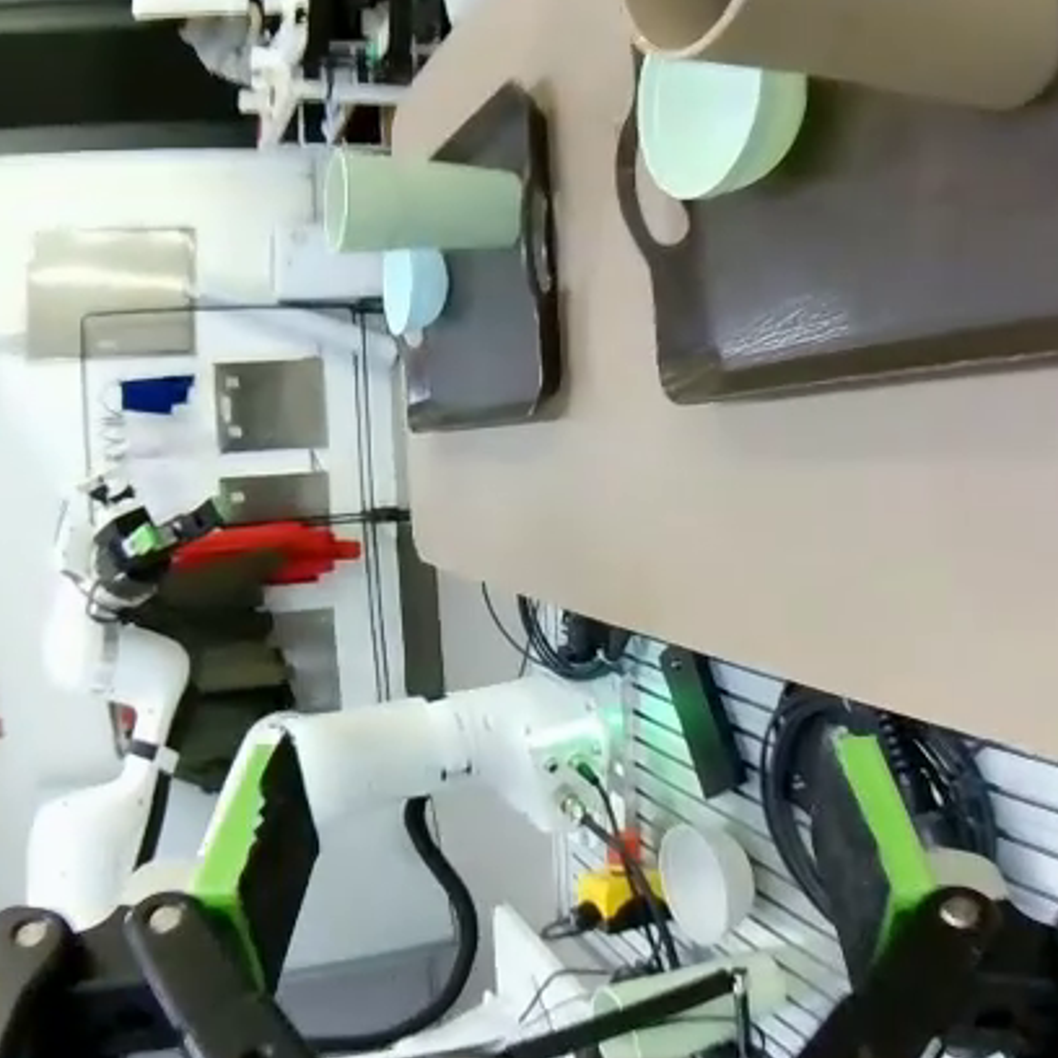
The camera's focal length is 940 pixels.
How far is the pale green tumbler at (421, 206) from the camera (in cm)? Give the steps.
Real size ≈ 7.1 cm
Edge pixels: (419, 248), (425, 162)
Apparent size = sqrt((425 - 419)^2 + (248 - 162)^2) = 86 px
Distance from the camera = focal length * real size / apparent size = 940 * 7.1 / 86 = 77.6 cm
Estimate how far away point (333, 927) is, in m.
4.111
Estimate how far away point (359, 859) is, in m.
4.234
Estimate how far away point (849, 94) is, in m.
0.414
